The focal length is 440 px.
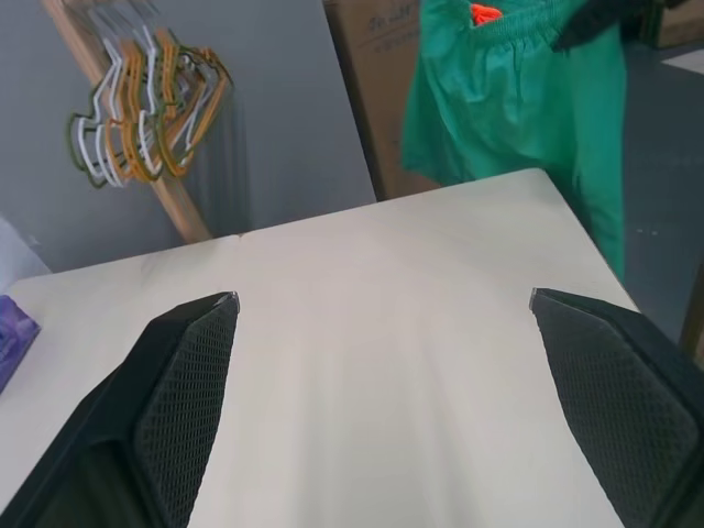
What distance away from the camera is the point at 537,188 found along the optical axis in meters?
0.487

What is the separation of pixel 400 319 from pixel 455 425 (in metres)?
0.114

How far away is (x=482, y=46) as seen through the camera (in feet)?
1.580

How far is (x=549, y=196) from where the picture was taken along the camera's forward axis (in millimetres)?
472

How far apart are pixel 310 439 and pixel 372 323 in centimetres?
11.7

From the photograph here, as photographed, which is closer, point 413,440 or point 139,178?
point 413,440

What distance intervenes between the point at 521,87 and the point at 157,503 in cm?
51.5

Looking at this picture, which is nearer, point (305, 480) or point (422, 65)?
point (305, 480)

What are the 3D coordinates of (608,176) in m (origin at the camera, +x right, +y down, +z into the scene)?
(0.262, -0.091, 0.438)

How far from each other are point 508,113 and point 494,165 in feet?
0.260

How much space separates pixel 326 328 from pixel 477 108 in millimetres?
327

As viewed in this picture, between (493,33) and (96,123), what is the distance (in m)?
0.444

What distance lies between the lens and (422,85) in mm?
572

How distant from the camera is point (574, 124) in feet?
1.507

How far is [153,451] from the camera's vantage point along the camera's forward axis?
6.1cm

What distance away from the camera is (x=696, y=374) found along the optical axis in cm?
6.3

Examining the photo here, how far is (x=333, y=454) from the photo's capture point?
29.1 centimetres

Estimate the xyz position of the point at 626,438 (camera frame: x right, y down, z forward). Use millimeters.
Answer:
(45, 28, 70)

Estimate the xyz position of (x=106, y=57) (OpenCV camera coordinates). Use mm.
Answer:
(-276, -234, 481)

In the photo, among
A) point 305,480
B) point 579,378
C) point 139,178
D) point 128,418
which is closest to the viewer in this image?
point 128,418

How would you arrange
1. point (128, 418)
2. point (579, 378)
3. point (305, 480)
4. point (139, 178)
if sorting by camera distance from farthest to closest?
point (139, 178)
point (305, 480)
point (579, 378)
point (128, 418)

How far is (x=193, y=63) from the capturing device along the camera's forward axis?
0.578m

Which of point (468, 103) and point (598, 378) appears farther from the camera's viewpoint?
point (468, 103)
